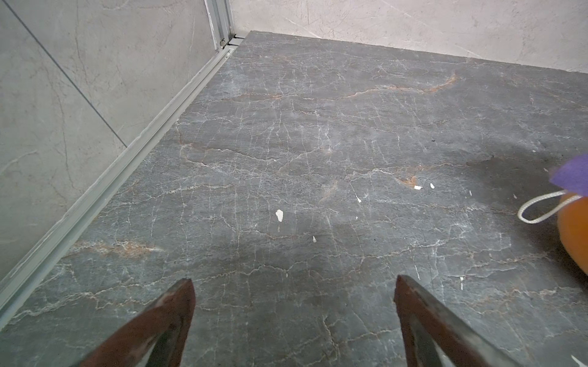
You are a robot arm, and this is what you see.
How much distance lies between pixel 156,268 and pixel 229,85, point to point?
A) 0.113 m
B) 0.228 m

B) 0.228 m

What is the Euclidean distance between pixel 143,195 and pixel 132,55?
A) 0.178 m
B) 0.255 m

A) 0.178 m

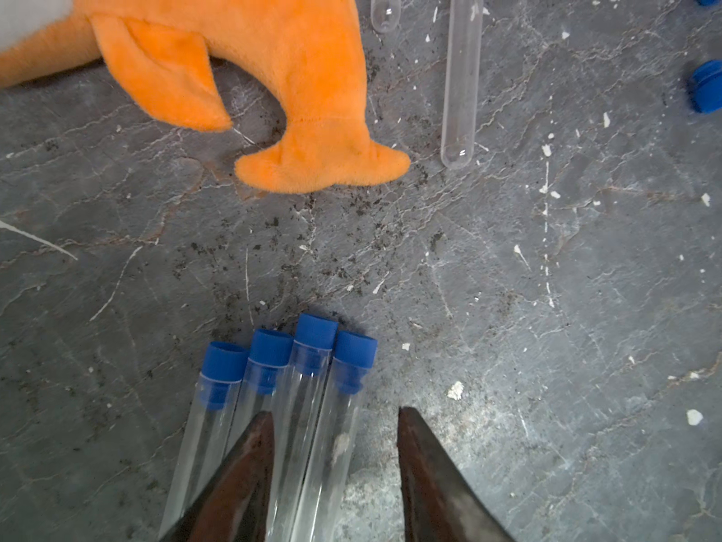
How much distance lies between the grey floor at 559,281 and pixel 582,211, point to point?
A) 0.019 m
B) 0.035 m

B) 0.035 m

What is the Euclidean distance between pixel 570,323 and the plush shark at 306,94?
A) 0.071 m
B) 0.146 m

B) 0.146 m

